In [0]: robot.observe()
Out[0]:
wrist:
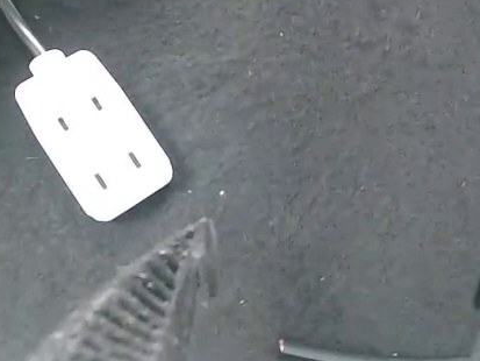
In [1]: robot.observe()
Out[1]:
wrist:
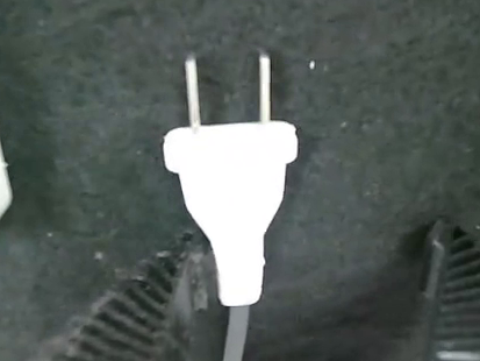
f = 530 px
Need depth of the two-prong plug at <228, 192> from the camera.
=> Approx. 3.9 inches.
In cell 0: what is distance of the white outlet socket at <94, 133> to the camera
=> Approx. 6.7 inches.
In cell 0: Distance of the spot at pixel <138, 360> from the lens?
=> Approx. 3.5 inches.
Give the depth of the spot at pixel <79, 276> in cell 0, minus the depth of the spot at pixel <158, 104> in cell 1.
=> 3.0 inches.
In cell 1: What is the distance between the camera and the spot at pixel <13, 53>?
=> Approx. 3.9 inches.
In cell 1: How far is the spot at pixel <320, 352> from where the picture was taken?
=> Approx. 5.2 inches.
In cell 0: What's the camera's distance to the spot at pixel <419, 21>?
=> Approx. 8.2 inches.
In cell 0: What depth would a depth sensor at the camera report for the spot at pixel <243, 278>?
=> Approx. 7.4 inches.
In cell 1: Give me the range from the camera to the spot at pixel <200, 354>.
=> Approx. 5.2 inches.
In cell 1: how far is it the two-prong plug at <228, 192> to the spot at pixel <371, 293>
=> Approx. 1.9 inches.
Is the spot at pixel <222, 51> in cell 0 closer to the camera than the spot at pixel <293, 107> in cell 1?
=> No.
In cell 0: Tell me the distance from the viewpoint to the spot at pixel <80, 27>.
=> Approx. 7.4 inches.
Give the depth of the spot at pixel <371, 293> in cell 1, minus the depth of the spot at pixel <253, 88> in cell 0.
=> -2.8 inches.
